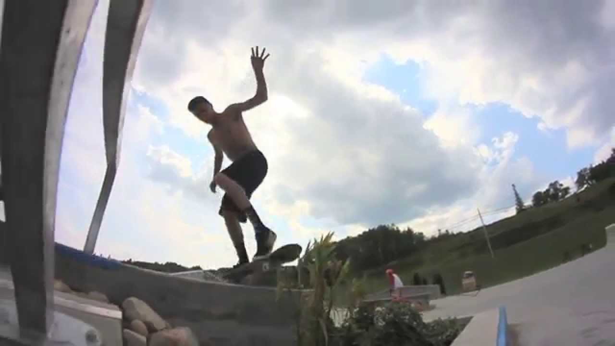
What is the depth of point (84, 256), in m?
3.166
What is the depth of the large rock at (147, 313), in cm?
318.9
